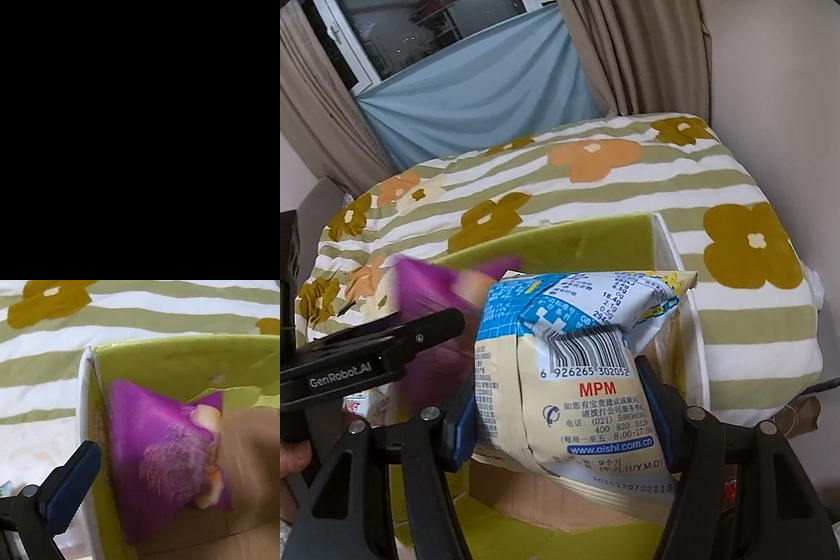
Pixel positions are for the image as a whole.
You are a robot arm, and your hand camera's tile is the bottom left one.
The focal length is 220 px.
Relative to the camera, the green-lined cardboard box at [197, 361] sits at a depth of 0.190 meters.
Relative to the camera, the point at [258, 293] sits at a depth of 0.621 meters.
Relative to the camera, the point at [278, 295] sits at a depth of 0.624 meters.
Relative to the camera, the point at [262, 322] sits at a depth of 0.584 meters.
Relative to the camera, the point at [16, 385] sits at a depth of 0.481 meters.
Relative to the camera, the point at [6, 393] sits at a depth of 0.475 meters.
